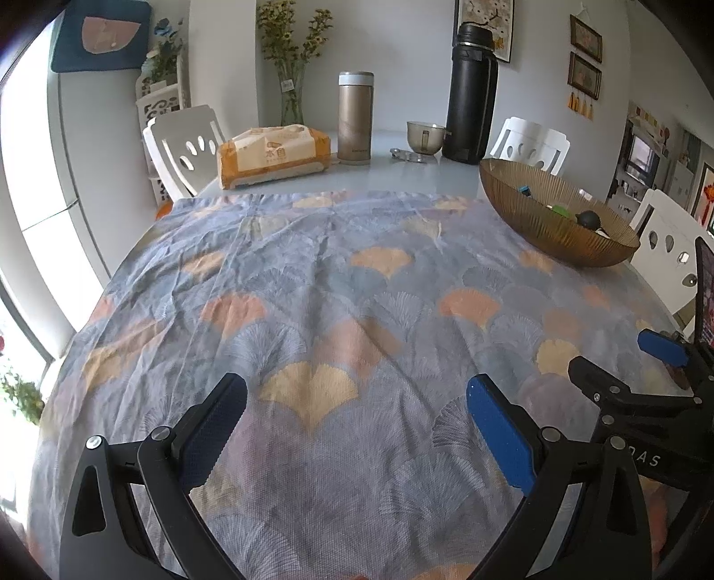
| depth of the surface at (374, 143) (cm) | 69.6 |
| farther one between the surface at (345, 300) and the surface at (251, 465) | surface at (345, 300) |
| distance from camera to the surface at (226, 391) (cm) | 9.3 |
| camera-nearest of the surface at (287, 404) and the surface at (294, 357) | surface at (287, 404) |
